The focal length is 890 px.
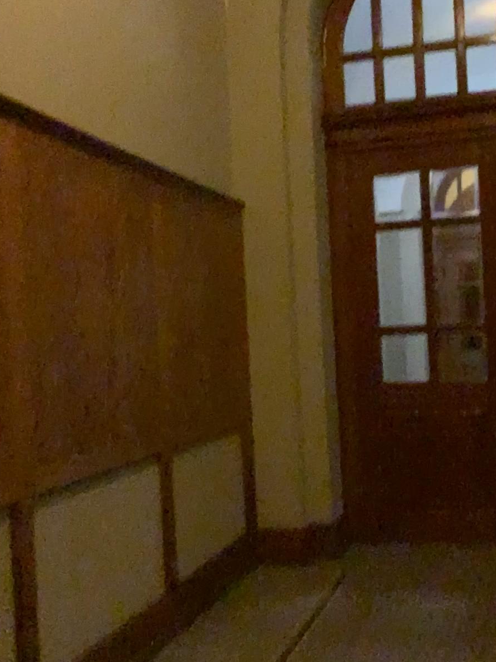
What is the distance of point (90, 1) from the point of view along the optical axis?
386 cm

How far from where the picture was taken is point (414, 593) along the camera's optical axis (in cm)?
474

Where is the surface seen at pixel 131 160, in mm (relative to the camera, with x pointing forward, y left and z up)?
(4092, 531, 779)

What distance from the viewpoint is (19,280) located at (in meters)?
3.15

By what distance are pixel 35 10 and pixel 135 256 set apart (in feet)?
3.75

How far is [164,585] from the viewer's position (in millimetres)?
4284

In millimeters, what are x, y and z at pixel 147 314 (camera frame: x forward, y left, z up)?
(4177, 464, 78)

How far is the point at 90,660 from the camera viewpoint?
356cm

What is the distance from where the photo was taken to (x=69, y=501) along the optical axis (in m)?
3.46

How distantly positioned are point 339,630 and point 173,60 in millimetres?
3041

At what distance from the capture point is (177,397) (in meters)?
4.48

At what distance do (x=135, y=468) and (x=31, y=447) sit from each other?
90 centimetres

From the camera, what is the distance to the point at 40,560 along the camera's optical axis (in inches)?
128

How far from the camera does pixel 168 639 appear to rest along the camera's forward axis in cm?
421

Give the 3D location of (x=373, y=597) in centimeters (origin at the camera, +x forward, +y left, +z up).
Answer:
(471, -66, -141)
